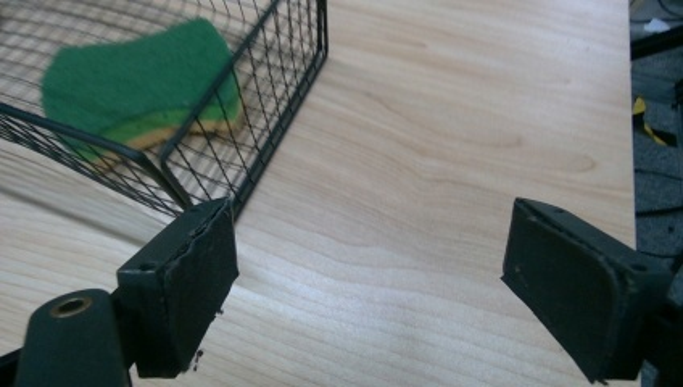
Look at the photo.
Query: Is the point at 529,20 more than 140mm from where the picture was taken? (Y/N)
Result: Y
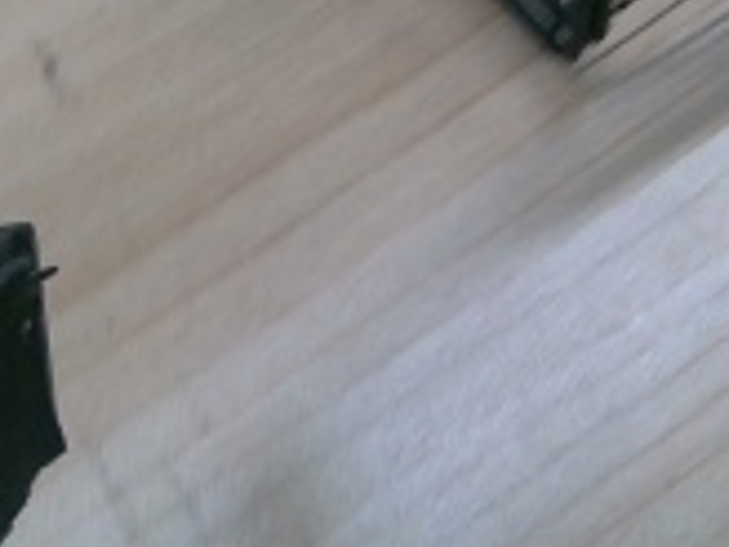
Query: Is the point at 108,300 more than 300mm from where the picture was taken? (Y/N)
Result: N
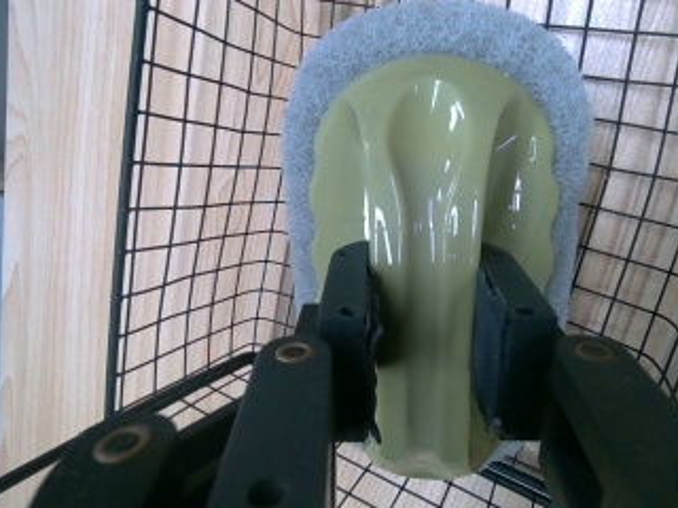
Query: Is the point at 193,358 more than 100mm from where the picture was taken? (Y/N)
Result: Y
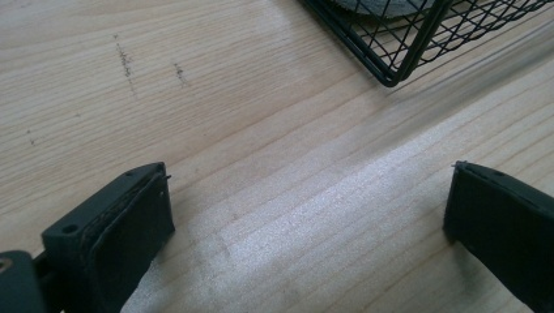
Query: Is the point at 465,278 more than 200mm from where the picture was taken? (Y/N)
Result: N
